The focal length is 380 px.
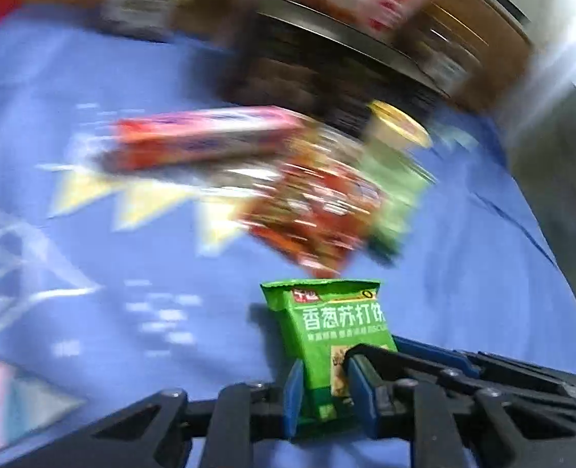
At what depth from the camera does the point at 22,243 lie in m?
0.140

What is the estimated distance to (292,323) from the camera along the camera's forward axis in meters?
0.154

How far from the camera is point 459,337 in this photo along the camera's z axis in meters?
0.235

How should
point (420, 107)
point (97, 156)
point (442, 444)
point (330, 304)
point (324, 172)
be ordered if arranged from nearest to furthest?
point (442, 444)
point (330, 304)
point (97, 156)
point (324, 172)
point (420, 107)

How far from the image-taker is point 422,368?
13.0 cm

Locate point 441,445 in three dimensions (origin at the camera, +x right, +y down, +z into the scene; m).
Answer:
(0.029, 0.041, 0.061)

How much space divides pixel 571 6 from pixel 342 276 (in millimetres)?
712

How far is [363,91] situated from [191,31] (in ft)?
0.788

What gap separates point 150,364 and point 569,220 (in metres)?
0.661

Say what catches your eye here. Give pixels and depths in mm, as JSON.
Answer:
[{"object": "blue cloth", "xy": [69, 182], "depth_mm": 177}]

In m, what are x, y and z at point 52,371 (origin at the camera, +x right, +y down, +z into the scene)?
(-0.090, 0.047, 0.115)

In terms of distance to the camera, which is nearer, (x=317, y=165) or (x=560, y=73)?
(x=317, y=165)

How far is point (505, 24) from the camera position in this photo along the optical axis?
1.573ft

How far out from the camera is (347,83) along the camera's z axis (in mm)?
309

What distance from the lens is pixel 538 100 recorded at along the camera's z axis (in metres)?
0.572

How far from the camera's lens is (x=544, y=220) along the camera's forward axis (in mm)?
564

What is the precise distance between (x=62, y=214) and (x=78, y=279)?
0.129ft

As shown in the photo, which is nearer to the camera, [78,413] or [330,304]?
[78,413]
